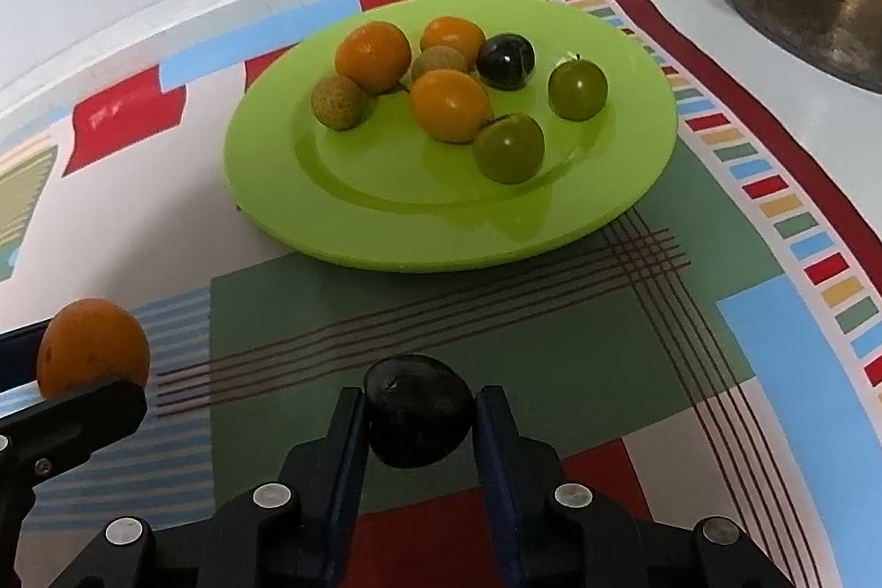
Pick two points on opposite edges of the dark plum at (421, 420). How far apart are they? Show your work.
True span ≈ 2.8 cm
Edges: (413, 353), (428, 466)
Span in the image = √((428 - 413)² + (466 - 353)²) = 114 px
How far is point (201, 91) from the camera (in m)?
0.303
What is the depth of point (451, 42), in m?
0.237
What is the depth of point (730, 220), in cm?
17.8
